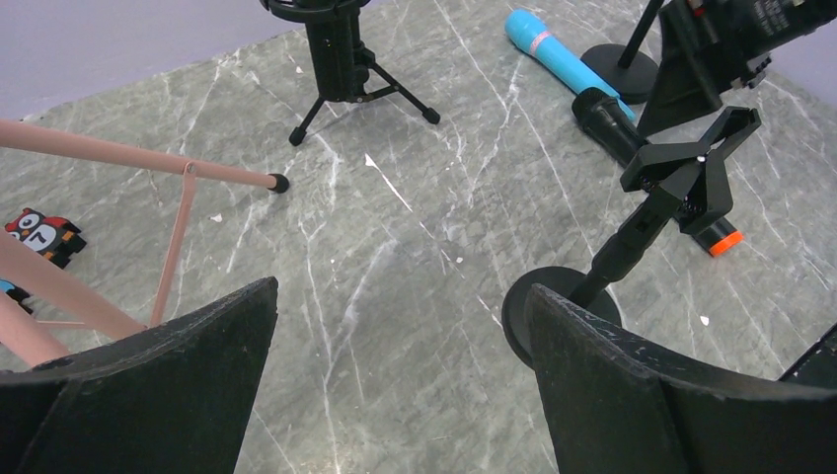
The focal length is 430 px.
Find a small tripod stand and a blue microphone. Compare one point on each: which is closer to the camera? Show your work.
Small tripod stand: at (675, 170), depth: about 22.0 cm
Blue microphone: at (527, 32), depth: about 59.4 cm
Depths: 22.0 < 59.4
Answer: small tripod stand
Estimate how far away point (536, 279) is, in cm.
42.0
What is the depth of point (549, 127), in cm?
54.2
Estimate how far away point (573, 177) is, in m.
0.501
